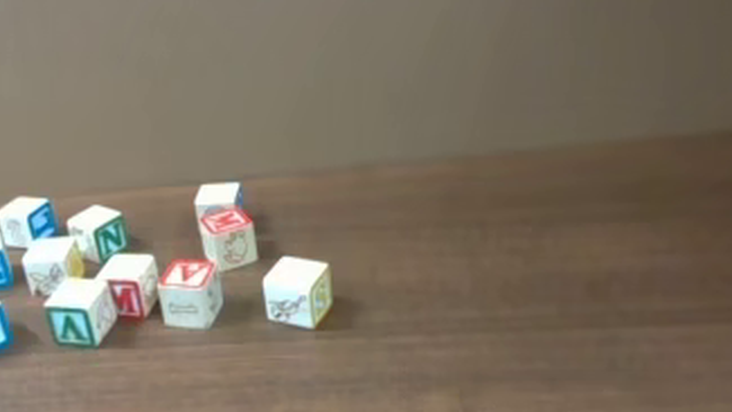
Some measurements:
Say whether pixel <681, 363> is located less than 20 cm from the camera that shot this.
no
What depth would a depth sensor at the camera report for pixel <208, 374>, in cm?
about 39.4 cm
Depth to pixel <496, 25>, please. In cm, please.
about 59.1 cm
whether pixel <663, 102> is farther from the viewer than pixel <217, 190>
yes
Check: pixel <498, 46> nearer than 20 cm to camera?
no
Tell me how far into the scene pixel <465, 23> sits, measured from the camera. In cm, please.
about 58.7 cm
